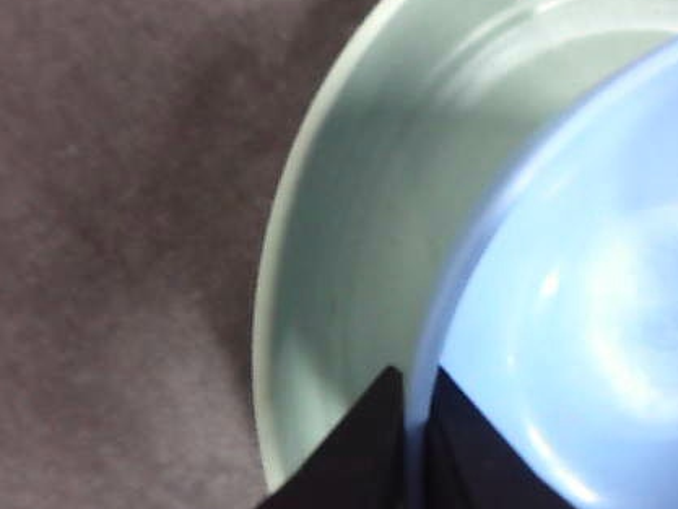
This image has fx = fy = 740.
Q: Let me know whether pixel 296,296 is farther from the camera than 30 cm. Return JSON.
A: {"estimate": false}
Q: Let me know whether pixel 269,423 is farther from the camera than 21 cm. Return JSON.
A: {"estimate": false}
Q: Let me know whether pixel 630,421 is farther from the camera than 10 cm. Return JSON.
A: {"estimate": true}
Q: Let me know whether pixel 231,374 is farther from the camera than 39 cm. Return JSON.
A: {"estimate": false}
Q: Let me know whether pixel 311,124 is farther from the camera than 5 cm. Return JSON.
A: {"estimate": true}
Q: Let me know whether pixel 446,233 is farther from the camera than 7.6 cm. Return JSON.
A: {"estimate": true}
